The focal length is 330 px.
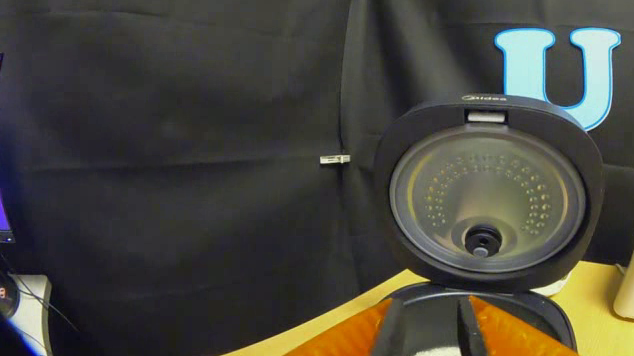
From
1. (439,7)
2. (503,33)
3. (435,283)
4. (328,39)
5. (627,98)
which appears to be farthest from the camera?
(328,39)

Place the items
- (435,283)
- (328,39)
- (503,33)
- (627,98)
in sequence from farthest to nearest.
(328,39) > (503,33) > (627,98) > (435,283)

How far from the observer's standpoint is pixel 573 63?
0.525 m

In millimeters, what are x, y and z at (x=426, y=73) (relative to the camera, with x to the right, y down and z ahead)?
(301, -343, 830)

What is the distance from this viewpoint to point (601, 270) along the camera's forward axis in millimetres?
479

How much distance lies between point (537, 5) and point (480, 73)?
0.273 meters

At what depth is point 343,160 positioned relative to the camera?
1.034 metres

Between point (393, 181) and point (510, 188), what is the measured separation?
0.121 meters

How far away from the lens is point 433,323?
347mm

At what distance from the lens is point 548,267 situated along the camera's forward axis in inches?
10.78

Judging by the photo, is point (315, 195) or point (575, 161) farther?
point (315, 195)

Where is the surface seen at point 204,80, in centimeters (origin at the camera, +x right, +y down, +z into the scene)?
(-30.3, -26.1, 74.7)

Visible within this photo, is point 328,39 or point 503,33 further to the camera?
point 328,39

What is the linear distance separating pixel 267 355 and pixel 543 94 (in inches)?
33.84

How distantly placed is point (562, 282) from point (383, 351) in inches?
24.32

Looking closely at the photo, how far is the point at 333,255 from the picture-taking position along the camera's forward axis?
1.085 m

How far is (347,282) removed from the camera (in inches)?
44.83

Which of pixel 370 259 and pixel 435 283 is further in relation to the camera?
pixel 370 259

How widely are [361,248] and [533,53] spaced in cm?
90.3

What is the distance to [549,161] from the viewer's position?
0.219 m

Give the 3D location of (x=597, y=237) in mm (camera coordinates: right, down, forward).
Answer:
(667, 194, 550)

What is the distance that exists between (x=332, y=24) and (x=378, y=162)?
82.3cm

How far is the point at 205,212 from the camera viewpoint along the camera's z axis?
80.7cm
